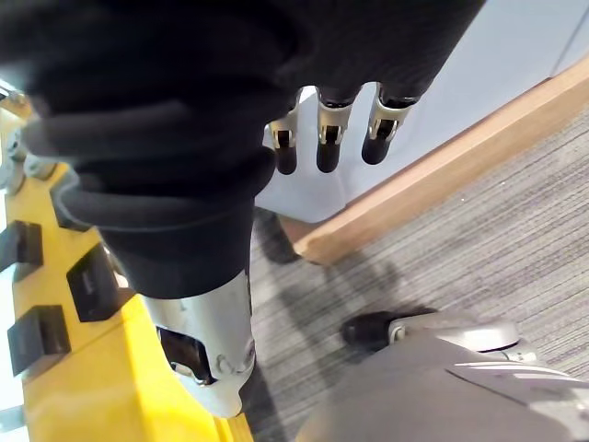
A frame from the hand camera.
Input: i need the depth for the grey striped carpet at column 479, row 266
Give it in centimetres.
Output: 52
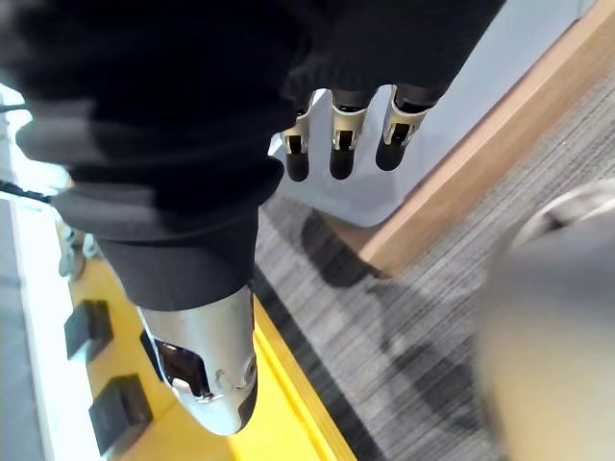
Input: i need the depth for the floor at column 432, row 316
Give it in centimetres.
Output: 55
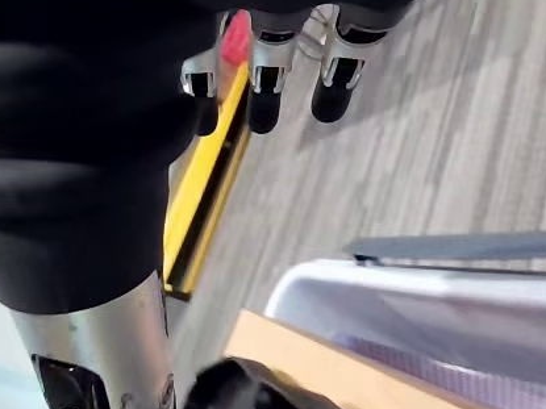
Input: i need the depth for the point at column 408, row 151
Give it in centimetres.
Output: 110
